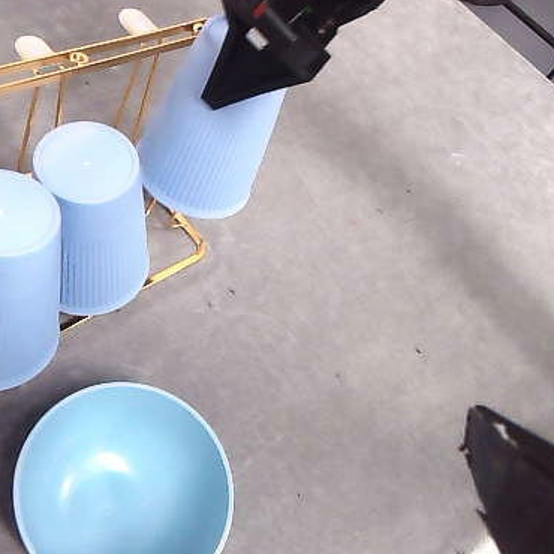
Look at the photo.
Input: How far is the fingertip position from the held cup?
Output: 30.6 centimeters
